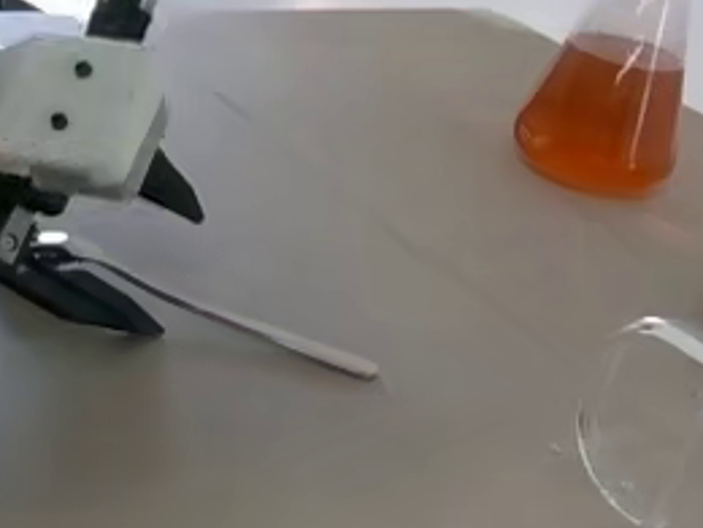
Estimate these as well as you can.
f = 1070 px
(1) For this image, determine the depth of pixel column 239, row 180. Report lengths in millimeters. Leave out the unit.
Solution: 569
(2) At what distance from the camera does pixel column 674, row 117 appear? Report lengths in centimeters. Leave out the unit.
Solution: 65.4
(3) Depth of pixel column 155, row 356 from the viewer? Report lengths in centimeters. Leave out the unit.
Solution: 40.3
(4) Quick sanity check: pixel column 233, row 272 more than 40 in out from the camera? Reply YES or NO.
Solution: NO
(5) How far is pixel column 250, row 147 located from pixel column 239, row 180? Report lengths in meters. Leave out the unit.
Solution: 0.051
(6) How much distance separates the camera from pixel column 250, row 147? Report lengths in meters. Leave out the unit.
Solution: 0.614
